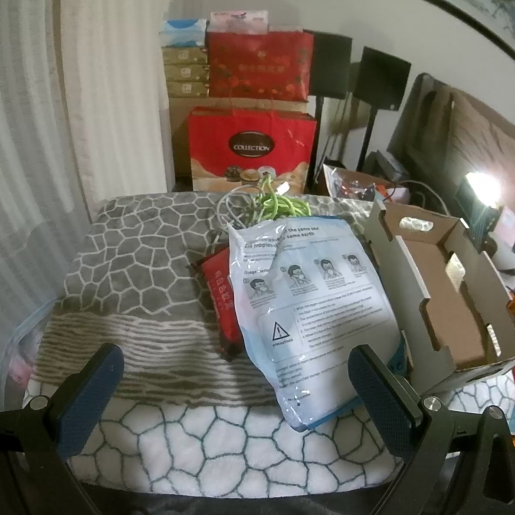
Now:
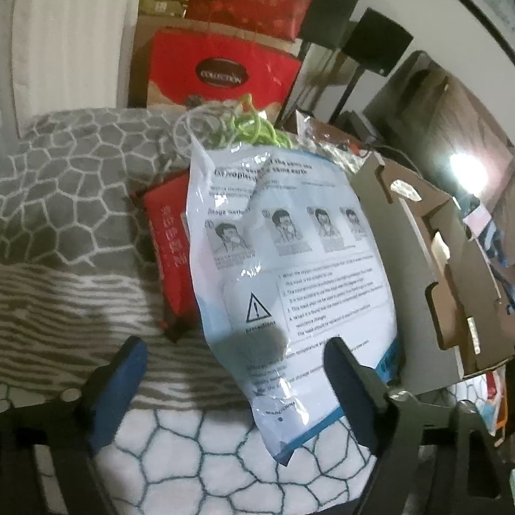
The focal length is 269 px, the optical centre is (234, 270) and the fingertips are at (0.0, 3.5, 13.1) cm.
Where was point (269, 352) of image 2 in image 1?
[289, 359]
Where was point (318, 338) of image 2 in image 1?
[326, 348]
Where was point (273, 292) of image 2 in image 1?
[291, 320]
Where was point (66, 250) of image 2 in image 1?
[148, 305]
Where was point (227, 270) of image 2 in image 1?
[259, 308]
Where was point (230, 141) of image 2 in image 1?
[260, 215]
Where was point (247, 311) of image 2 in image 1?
[273, 333]
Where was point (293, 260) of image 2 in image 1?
[304, 297]
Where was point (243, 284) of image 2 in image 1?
[270, 316]
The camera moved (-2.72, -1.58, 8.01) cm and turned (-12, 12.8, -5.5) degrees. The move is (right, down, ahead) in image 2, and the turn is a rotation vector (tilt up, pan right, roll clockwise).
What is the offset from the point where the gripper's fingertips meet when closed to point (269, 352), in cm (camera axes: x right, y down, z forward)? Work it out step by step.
Match in image 1: (289, 359)
Lens distortion: too large to triangulate
Estimated depth: about 13.9 cm
Right of the camera: about 1.8 cm
Down from the camera: about 4.4 cm
From the fingertips = (right, down, depth) - fingertips = (1.8, 4.4, 13.9) - (0.0, 3.5, 13.1) = (1.8, 0.9, 0.8) cm
Between the fingers? maybe
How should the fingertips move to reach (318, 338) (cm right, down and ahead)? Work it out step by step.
Match in image 1: (326, 348)
Lens distortion: small
Without the rotation = (326, 348) rotated by (12, -12.8, 5.5) degrees = (256, 292)
Disparity in x = 256 - 318 = -62 px
Pixels from centre = 256 - 234 = 22 px
Depth = (focal length * move right - pixels from centre * move ahead) / disparity = (269 * (-2.72) - 22 * 8.01) / (-62) = (-731.68 - 176.22) / (-62) = -907.9 / (-62) = 14.6 cm
Right of the camera: about 4.8 cm
Down from the camera: about 3.9 cm
From the fingertips = (right, down, depth) - fingertips = (4.8, 3.9, 14.6) - (0.0, 3.5, 13.1) = (4.8, 0.4, 1.5) cm
Between the fingers? maybe
